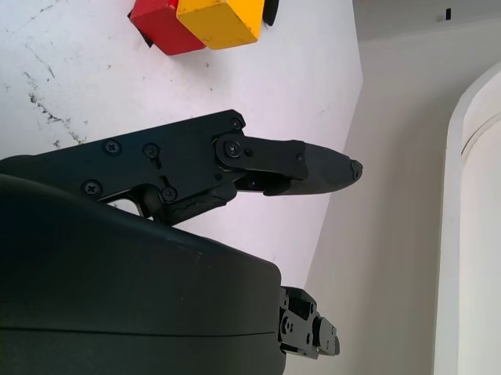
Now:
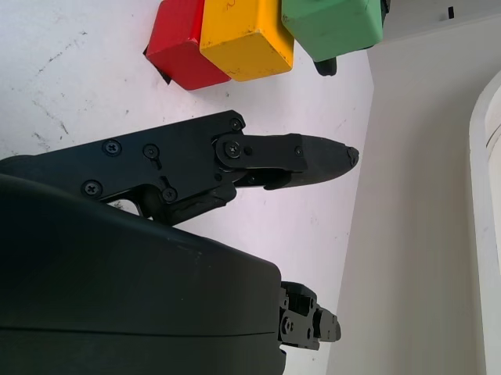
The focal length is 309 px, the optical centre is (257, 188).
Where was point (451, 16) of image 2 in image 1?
[448, 18]
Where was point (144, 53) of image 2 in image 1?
[128, 16]
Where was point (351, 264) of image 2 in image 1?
[327, 249]
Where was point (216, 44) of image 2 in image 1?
[190, 11]
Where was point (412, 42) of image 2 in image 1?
[407, 40]
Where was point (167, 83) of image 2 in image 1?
[149, 46]
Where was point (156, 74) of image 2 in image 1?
[139, 37]
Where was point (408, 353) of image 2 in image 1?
[371, 332]
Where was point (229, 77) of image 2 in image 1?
[204, 45]
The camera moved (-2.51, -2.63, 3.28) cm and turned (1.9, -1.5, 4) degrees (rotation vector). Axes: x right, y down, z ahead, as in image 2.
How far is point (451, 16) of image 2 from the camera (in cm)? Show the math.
In image 1: (448, 18)
Lens distortion: small
Corrected for the turn = (448, 18) rotated by (-1.9, 1.5, -4) degrees = (444, 15)
Parallax in x = 444 − 451 = -7 px, too small to triangulate
Depth by eye ≈ 174.3 cm
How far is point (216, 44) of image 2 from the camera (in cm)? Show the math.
In image 1: (190, 11)
Lens distortion: small
Corrected for the turn = (190, 11) rotated by (-1.9, 1.5, -4) degrees = (188, 30)
Parallax in x = 188 − 216 = -28 px
Pixels from centre = 188 − 257 = -69 px
Depth = (focal length × move right − pixels from centre × move ahead) ÷ parallax = (309 × (-2.51) − (-69) × 3.28) ÷ (-28) = (-775.59 − (-226.32)) ÷ (-28) = -549.27 ÷ (-28) = 19.6 cm
